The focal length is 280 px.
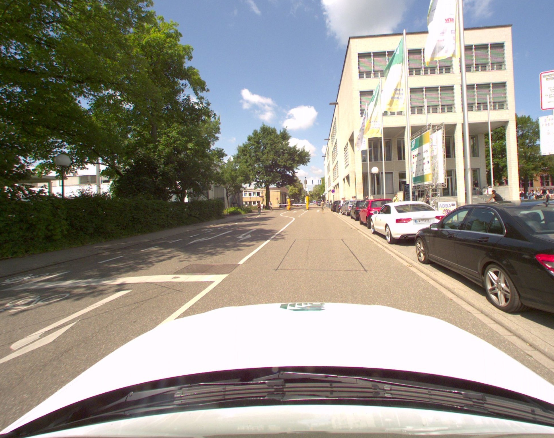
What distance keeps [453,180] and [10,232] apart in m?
39.2

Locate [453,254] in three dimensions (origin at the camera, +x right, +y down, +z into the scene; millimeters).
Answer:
(3131, 616, 4689)

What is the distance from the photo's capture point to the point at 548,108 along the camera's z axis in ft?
15.9

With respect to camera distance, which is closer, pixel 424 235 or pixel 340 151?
pixel 424 235

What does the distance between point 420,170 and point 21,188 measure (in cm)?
1915

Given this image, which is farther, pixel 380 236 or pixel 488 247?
pixel 380 236

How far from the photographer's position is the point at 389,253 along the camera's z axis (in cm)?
791

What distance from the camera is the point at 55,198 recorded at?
38.3 ft

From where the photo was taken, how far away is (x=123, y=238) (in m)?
15.4

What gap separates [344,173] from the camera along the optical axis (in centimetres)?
4016

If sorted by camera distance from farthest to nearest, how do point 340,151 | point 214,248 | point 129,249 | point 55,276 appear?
point 340,151, point 129,249, point 214,248, point 55,276

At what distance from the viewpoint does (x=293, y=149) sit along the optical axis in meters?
55.4

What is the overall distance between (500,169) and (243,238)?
244ft

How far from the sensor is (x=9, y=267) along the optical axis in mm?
9205

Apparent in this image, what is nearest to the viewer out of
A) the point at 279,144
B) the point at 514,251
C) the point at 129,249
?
the point at 514,251

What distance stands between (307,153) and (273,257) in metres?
56.3

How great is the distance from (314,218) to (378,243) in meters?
15.4

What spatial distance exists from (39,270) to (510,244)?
435 inches

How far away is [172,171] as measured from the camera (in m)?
19.4

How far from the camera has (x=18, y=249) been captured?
1035 cm

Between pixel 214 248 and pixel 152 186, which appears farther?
pixel 152 186

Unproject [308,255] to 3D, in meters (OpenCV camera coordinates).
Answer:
(0.94, 1.02, 8.11)

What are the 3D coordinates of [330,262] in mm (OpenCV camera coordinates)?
(1402, 1080, 7058)
